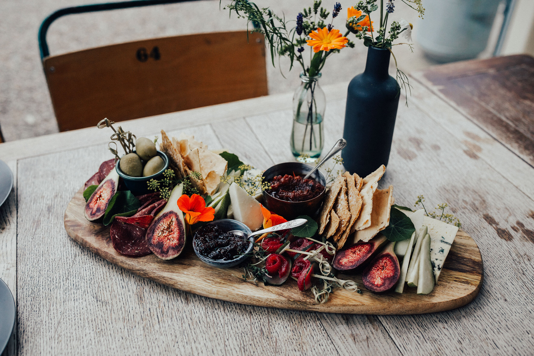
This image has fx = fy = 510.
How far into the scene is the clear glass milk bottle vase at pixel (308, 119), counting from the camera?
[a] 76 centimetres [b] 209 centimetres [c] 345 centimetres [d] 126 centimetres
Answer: a
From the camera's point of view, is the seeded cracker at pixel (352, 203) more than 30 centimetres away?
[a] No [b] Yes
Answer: b
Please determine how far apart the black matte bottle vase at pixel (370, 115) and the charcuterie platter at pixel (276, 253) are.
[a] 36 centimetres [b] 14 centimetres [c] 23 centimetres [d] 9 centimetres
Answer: c
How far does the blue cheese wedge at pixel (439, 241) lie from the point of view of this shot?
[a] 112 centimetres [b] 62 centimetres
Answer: b
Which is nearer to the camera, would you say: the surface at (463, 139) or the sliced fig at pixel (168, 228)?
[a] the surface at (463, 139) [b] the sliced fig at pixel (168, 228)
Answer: b
